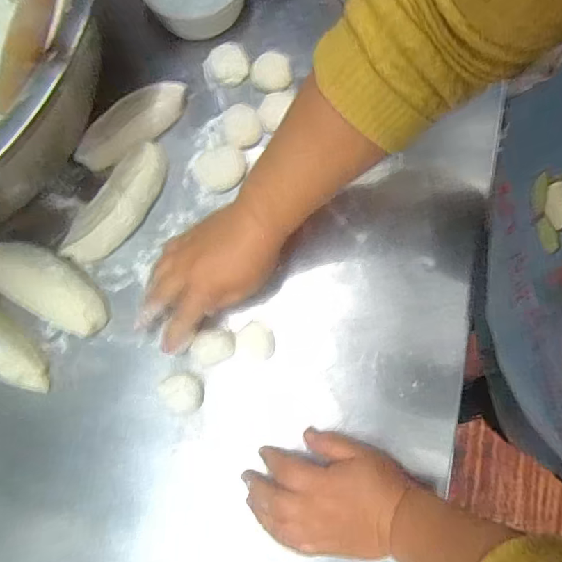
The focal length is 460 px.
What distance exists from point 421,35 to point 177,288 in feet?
0.84

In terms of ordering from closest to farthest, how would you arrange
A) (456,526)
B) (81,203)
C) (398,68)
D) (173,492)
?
(398,68)
(456,526)
(173,492)
(81,203)

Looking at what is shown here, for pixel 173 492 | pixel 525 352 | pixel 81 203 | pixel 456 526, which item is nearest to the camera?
pixel 525 352

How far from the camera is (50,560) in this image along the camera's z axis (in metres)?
0.42

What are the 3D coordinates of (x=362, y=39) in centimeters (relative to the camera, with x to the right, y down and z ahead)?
(5.0, -15.1, 28.8)

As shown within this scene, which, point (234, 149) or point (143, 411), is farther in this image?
point (234, 149)

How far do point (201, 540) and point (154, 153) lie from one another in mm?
376

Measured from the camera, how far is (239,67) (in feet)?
1.63

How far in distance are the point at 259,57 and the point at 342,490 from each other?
437 millimetres

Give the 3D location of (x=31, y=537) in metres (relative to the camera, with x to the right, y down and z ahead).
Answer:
(-0.229, 0.235, 0.423)

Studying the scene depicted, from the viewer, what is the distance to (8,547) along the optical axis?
1.379 ft

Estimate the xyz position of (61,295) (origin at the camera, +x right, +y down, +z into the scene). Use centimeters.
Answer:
(-20.5, 1.3, 43.1)

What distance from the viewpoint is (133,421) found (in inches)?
17.23

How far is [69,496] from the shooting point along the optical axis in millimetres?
431

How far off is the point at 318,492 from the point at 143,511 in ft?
0.55

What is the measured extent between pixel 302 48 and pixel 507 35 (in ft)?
1.01

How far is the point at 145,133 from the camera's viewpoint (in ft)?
1.57

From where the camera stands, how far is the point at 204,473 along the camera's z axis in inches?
16.85

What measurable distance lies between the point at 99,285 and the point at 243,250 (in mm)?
179

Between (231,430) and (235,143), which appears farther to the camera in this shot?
(235,143)

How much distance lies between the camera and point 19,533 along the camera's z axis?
42.3 cm

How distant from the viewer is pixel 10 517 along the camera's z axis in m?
0.43

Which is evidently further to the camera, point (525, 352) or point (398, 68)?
point (398, 68)
